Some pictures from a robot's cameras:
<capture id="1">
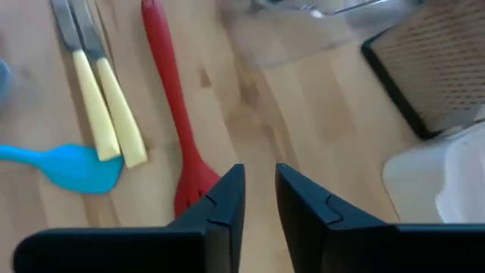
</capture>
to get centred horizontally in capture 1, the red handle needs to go right.
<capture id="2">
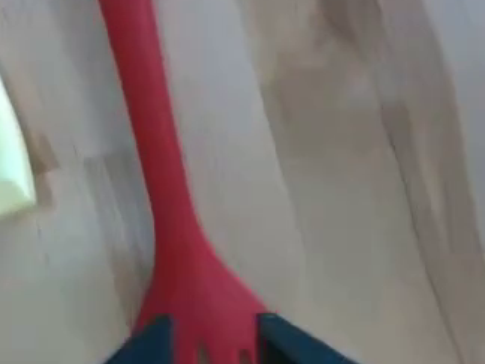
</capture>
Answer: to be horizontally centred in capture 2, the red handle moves right.
